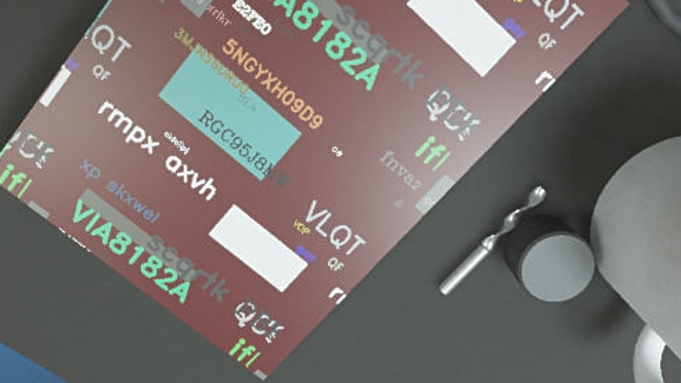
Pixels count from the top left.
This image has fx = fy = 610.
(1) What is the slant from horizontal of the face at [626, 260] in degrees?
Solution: 88°
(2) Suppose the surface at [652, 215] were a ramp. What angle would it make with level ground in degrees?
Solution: 88°
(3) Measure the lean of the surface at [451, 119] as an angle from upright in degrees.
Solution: 90°
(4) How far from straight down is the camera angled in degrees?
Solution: 15°
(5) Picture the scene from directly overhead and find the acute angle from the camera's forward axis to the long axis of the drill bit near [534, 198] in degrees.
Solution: 44°
